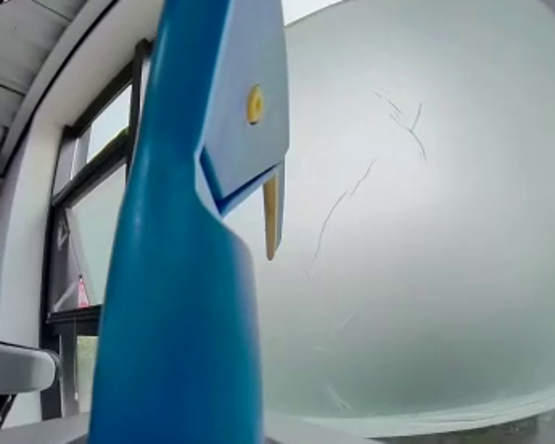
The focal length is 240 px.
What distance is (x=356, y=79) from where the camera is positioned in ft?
2.314

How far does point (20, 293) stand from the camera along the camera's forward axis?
2.484 feet

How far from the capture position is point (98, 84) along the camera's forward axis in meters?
1.228

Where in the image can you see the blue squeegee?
[187, 259]

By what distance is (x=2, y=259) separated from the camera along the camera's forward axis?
74.0 centimetres

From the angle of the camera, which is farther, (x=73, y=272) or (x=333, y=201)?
(x=73, y=272)

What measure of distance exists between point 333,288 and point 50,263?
145.6 centimetres

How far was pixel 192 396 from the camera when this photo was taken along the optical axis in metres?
0.042

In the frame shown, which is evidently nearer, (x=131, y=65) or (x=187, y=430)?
(x=187, y=430)

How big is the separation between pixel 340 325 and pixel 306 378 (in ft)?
0.480

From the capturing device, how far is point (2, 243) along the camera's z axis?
31.45 inches

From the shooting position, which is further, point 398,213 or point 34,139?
point 34,139

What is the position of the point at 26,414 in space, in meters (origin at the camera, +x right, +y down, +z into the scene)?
(-1.224, 0.989, 0.534)

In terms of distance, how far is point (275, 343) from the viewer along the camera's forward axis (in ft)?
1.854

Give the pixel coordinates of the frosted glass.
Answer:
[473,243]

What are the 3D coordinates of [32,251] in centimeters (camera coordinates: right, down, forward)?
(-135.1, 10.4, 90.3)

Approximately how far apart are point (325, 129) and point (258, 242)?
14.02 inches

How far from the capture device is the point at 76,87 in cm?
116.5

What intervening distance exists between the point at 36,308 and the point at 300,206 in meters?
1.430
